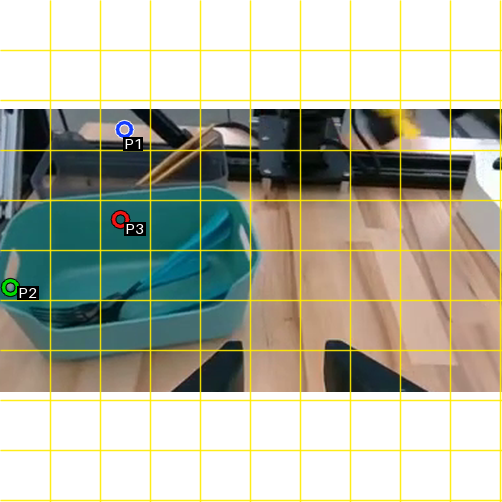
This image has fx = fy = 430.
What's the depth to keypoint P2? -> roughly 338 mm
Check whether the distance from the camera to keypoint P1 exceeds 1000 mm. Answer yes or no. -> no
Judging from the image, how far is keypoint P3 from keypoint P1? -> roughly 359 mm
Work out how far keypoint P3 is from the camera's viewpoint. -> roughly 417 mm
